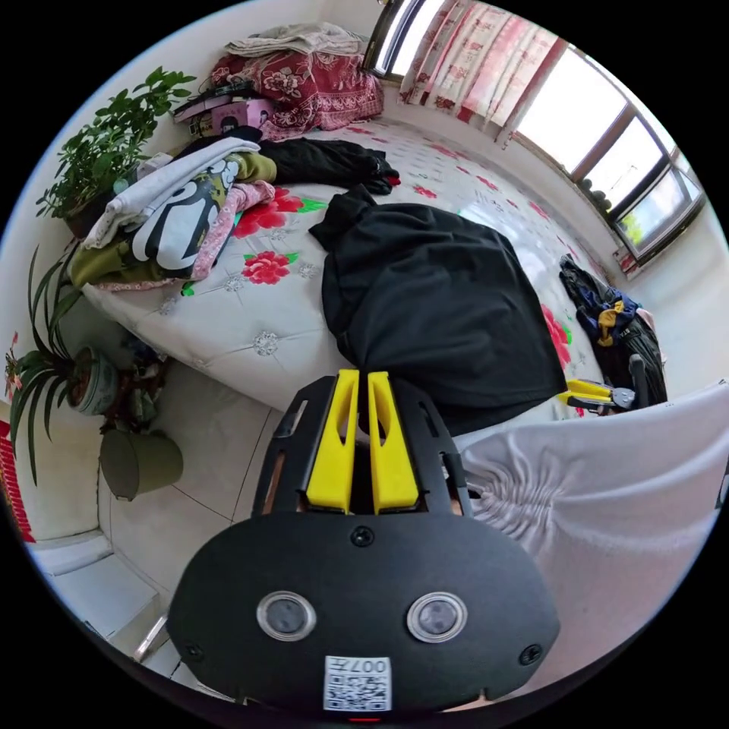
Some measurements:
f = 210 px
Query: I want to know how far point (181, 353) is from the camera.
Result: ~26 cm
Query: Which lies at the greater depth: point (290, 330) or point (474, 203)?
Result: point (474, 203)
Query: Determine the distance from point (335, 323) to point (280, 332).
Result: ~8 cm
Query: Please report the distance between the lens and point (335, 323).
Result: ~29 cm
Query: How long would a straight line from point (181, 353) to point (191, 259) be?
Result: ~15 cm
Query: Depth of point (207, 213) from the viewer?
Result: ~21 cm
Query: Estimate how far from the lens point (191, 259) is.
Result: ~22 cm
